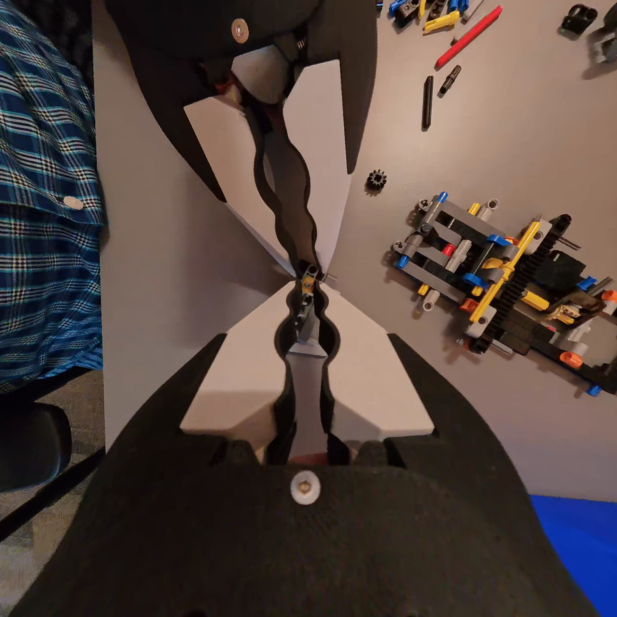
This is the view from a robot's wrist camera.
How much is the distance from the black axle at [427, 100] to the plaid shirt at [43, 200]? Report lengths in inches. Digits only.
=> 10.0
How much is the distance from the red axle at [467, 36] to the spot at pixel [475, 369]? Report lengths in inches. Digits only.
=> 8.8
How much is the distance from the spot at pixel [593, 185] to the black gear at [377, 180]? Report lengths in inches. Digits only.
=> 5.7
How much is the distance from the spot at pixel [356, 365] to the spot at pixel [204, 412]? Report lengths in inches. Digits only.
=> 1.8
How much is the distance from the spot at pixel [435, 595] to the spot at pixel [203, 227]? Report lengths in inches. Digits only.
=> 8.6
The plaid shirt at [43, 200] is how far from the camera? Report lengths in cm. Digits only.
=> 15.9
